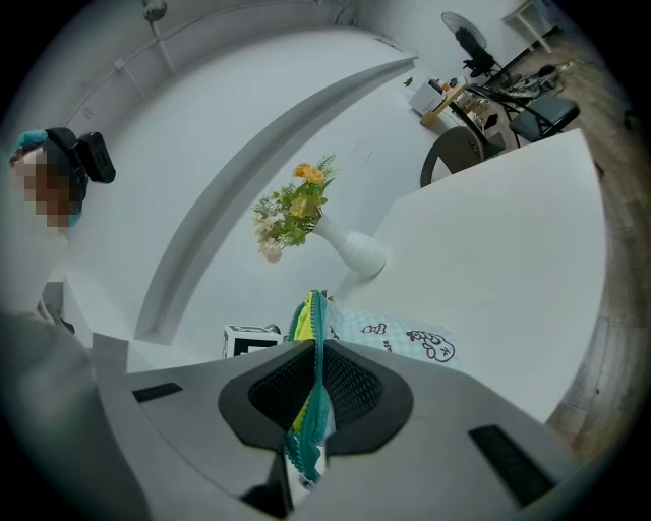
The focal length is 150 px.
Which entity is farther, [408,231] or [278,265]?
[278,265]

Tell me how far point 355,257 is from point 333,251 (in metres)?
0.404

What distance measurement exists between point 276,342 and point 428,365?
162mm

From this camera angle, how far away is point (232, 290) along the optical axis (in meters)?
0.669

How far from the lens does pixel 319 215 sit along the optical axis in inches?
14.20

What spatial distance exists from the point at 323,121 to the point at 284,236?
103.1 centimetres

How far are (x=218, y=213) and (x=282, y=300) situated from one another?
0.548 meters

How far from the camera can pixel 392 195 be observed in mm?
874

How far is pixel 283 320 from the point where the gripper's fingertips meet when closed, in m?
0.669

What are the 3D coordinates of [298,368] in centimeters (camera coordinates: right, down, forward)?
(-1.4, 6.4, 8.2)

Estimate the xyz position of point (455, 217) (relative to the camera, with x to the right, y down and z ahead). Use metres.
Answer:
(0.244, -0.086, 0.223)

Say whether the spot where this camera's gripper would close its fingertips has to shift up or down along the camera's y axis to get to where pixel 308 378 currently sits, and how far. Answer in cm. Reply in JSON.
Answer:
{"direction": "down", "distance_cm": 2.7}

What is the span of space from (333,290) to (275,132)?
36.58 inches

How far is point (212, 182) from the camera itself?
541 millimetres

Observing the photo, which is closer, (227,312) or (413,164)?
(227,312)

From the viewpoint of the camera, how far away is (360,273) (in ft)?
1.320

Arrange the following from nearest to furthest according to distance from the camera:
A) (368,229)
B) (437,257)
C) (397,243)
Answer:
(437,257), (397,243), (368,229)

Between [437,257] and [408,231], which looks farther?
[408,231]

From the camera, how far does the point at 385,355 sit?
0.079 meters

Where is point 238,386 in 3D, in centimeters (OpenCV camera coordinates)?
(-3.4, 5.0, 4.8)

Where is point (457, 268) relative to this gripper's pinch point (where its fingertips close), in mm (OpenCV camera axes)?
(199, -47, 70)

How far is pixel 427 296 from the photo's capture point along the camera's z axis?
20.3cm

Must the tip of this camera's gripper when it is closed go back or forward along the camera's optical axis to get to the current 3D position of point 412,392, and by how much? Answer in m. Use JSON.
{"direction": "back", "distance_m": 0.062}

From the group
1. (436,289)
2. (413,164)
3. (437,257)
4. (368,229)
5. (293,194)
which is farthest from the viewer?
(413,164)

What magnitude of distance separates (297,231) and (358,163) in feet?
2.622

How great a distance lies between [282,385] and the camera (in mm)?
68

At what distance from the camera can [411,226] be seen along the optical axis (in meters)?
0.356
